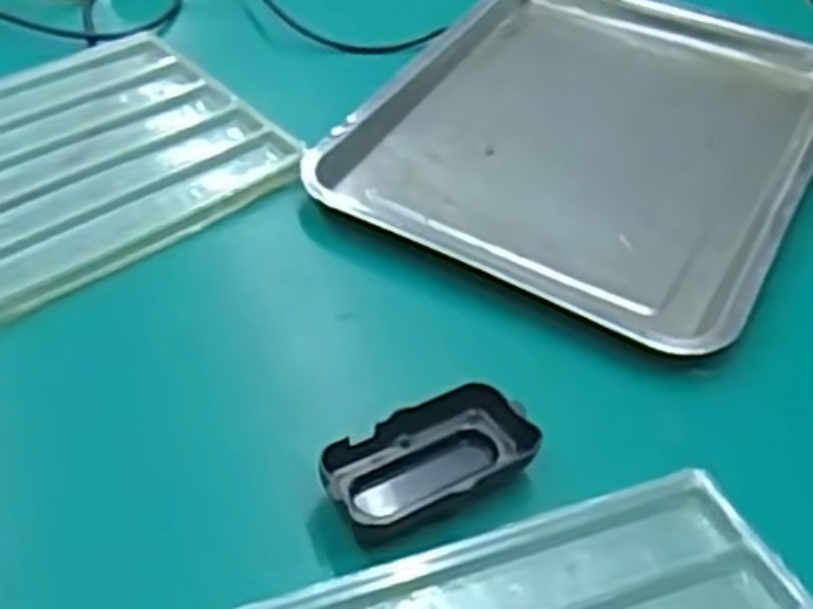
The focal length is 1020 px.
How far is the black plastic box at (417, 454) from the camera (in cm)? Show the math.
Edge pixels: (335, 505), (521, 412)
True size: about 10.5 cm
Apparent size = sqrt((521 - 335)^2 + (505 - 412)^2) = 208 px
Distance = focal length * true size / apparent size = 1020 * 10.5 / 208 = 51.5 cm
